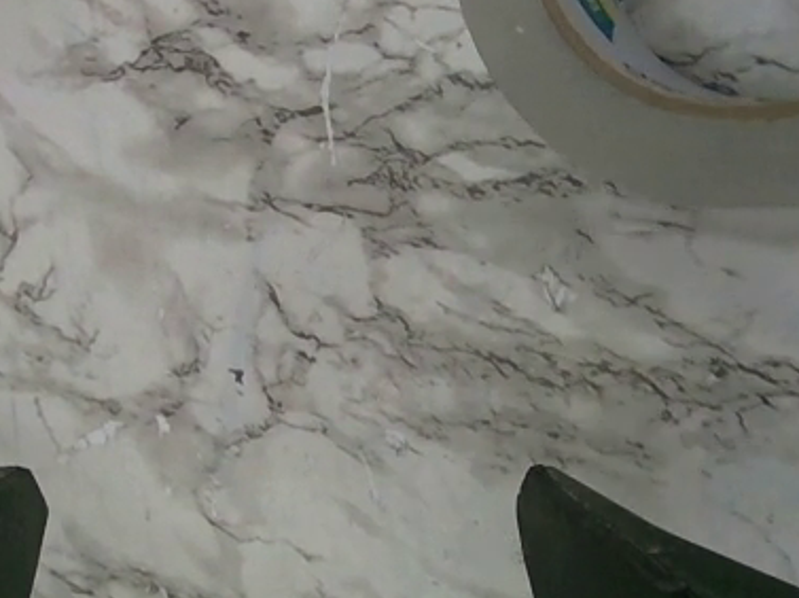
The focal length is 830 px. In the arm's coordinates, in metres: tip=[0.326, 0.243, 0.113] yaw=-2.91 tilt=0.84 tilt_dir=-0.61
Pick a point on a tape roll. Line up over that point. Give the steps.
Tape roll: pixel (562, 49)
Going straight down, the gripper lands at: (503, 366)
Error right in the image ≈ 0.030 m
Error up in the image ≈ 0.074 m
Image right, in the arm's axes = (cos(yaw), sin(yaw)) = (cos(-2.91), sin(-2.91)) = (-0.973, -0.230)
Image up, in the arm's axes = (-sin(yaw), cos(yaw)) = (0.230, -0.973)
Move = error right · image right + error up · image up = 0.030 · (-0.973, -0.230) + 0.074 · (0.230, -0.973) = (-0.012, -0.079) m
Target = tip + move = (0.326, 0.243) + (-0.012, -0.079) = (0.314, 0.164) m
Length of the move = √((-0.012)² + (-0.079)²) = 0.080 m
Lined up before moving (within 0.02 m)? 0.080 ≥ 0.02, so no
